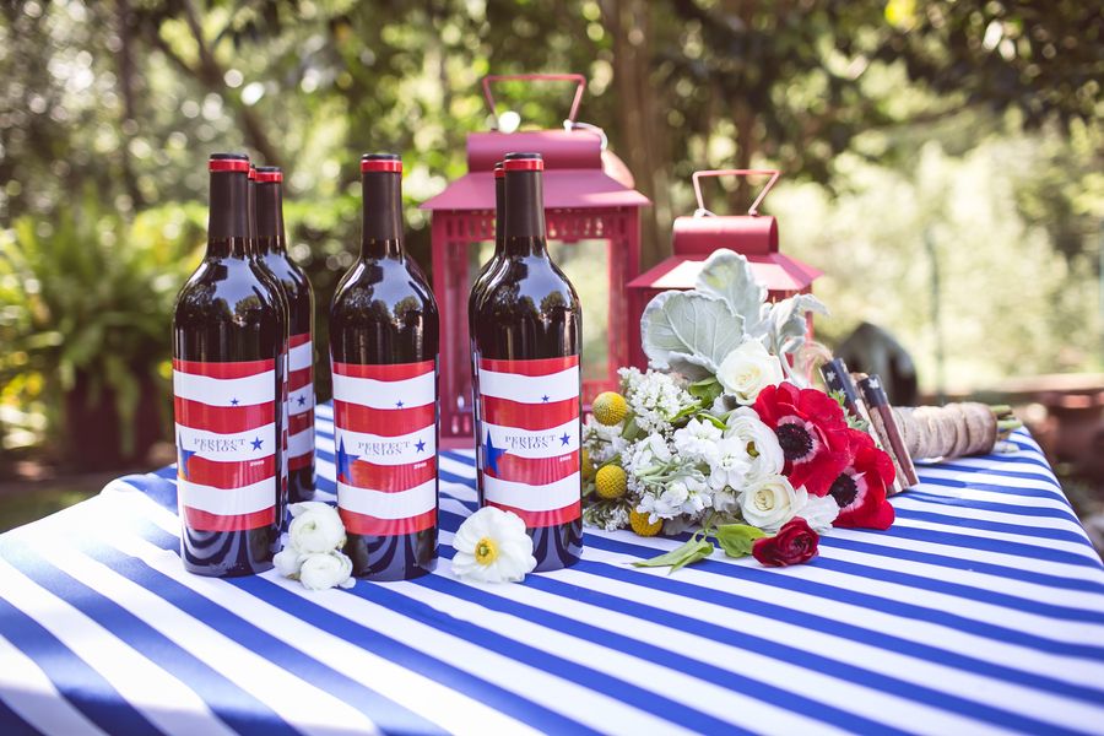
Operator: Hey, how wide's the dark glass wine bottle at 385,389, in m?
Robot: 0.071 meters
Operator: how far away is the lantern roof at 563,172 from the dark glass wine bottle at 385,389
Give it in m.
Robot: 0.404 meters
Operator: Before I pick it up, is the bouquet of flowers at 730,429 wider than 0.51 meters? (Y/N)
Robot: N
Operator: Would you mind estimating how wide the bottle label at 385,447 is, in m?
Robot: 0.068 meters
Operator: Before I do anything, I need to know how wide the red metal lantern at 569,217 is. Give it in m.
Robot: 0.199 meters
